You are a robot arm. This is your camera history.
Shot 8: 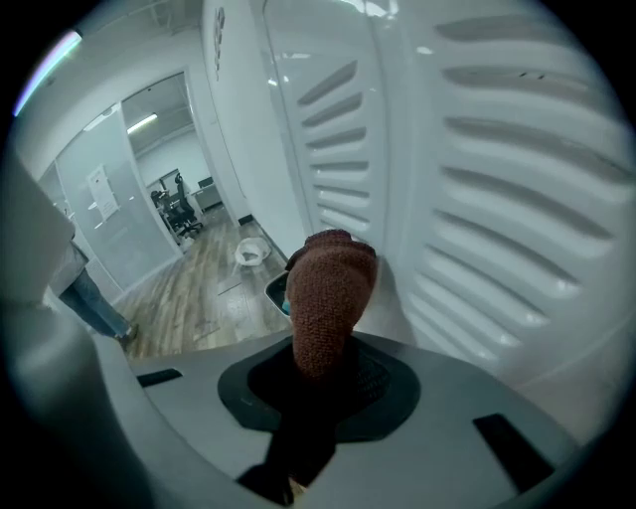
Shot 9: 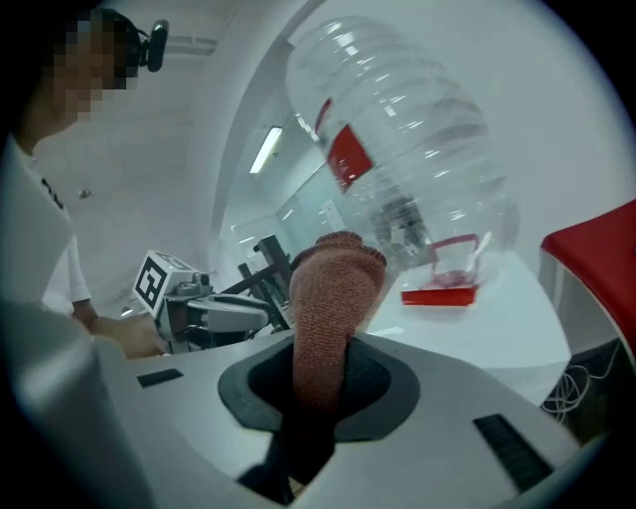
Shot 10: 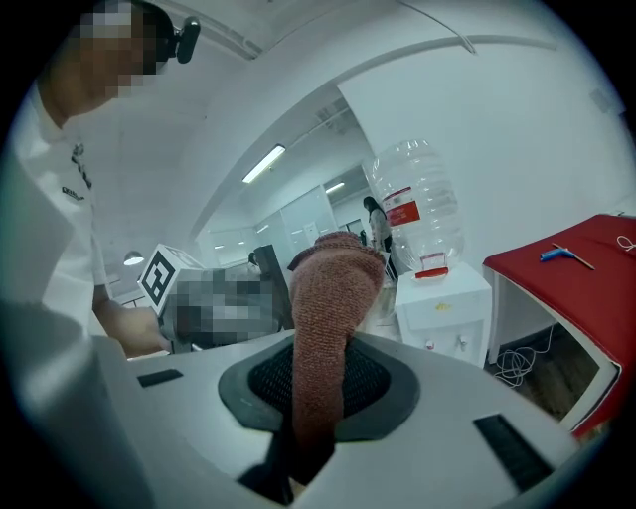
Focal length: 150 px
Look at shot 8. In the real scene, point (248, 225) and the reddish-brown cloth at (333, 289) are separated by 2135 mm, point to point.
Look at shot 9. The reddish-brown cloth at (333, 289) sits 60 mm from the camera.
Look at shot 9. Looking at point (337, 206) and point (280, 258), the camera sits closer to point (280, 258).
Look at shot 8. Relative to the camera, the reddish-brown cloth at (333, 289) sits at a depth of 58 mm.
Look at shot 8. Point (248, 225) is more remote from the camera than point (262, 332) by 1225 mm.
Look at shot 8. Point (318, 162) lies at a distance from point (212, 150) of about 2166 mm.
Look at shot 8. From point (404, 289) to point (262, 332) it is 767 mm.
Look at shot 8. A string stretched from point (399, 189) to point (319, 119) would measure 58 mm.
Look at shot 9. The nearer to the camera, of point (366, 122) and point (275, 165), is point (366, 122).
